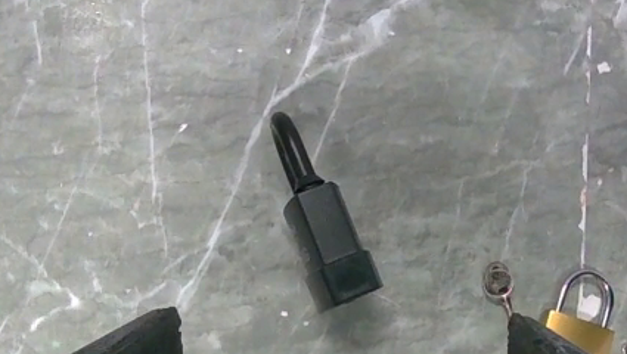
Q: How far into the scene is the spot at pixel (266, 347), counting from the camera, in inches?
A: 11.6 in from the camera.
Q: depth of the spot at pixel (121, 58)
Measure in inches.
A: Close to 12.2 in.
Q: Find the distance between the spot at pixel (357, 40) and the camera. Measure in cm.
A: Somewhere near 32.2 cm.
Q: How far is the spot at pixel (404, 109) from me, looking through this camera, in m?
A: Roughly 0.318 m from the viewpoint.
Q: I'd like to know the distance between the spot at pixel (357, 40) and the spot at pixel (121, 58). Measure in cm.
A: They're about 11.1 cm apart.
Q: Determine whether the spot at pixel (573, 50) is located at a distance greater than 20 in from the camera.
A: no
